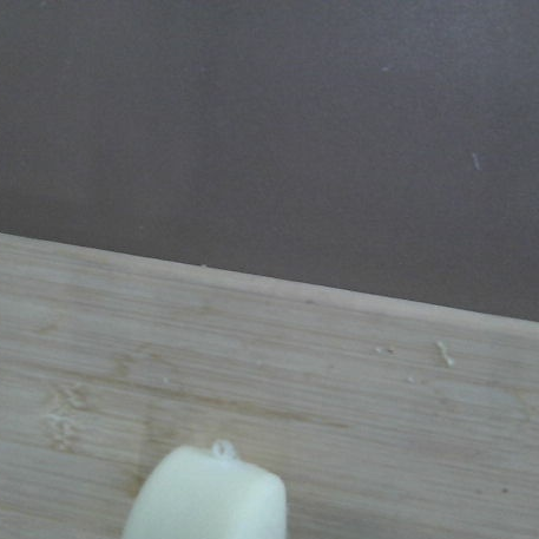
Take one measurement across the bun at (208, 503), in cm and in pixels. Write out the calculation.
Physical size ≈ 4.1 cm
Edges: (133, 503), (287, 503)
Apparent size = 287 − 133 = 154 px
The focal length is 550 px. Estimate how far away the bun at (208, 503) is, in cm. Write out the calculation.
Distance from the camera = focal length × physical size / apparent size = 550 × 4.1 / 154 = 14.6 cm
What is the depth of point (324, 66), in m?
0.173
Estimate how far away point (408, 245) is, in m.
0.173
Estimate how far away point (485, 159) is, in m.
0.170
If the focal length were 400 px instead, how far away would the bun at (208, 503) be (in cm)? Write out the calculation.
Distance from the camera = focal length × physical size / apparent size = 400 × 4.1 / 154 = 10.6 cm
